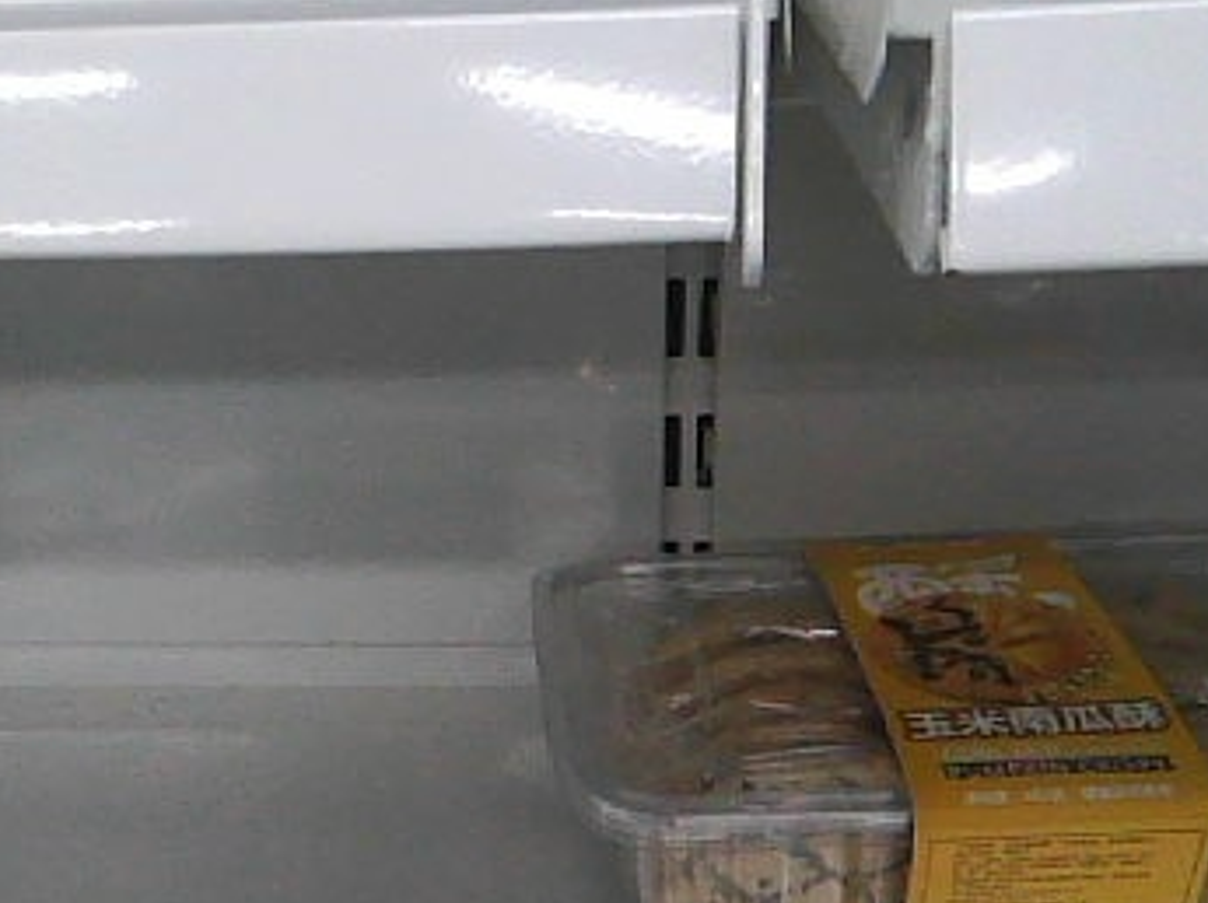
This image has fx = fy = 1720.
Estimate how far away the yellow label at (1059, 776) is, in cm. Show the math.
Real span ~ 7.1 cm
Edge pixels: (913, 798), (1204, 755)
Span in the image = sqrt((1204 - 913)**2 + (798 - 755)**2) = 294 px
Distance from the camera = focal length * real span / span in the image = 1720 * 7.1 / 294 = 41.5 cm
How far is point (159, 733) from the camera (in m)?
0.633
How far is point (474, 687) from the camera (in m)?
0.648
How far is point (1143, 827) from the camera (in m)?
0.405
